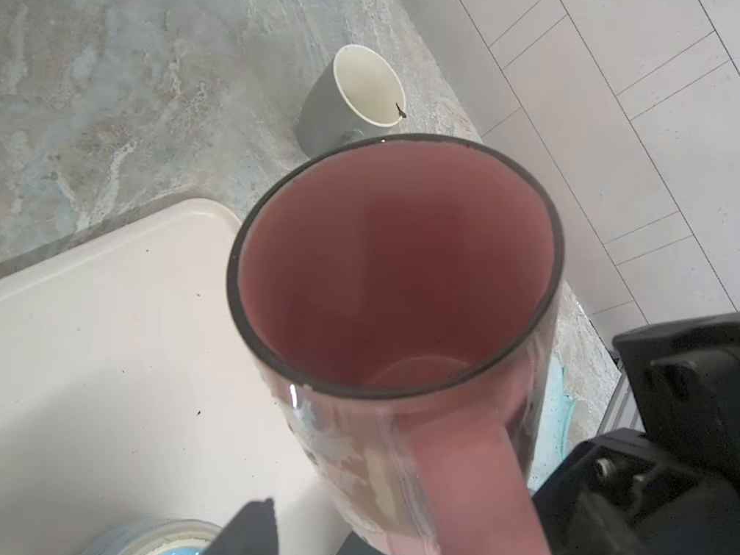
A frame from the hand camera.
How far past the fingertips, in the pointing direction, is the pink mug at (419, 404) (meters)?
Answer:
Around 0.012 meters to go.
